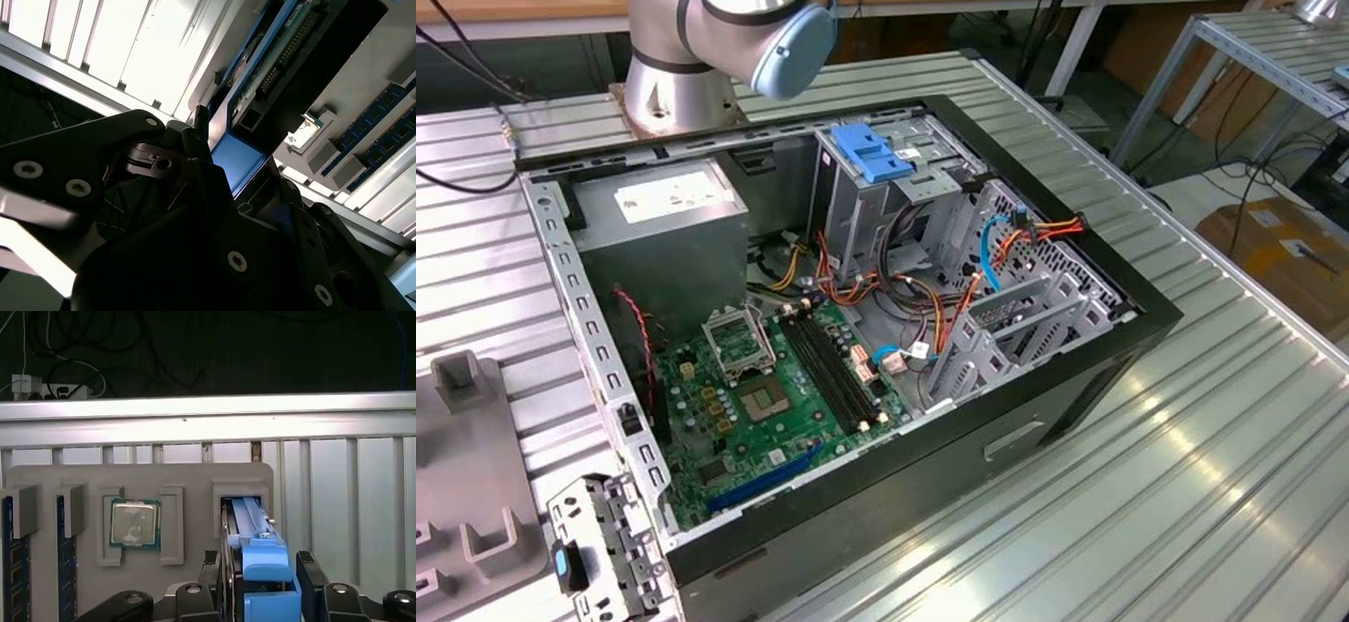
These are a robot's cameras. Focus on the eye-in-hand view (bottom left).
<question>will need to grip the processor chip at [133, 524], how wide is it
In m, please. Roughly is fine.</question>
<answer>0.04 m</answer>
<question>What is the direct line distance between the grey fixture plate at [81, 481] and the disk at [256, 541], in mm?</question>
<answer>180 mm</answer>
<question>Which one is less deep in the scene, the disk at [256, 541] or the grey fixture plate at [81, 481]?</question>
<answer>the disk</answer>
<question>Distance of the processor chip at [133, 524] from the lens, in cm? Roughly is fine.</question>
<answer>25 cm</answer>
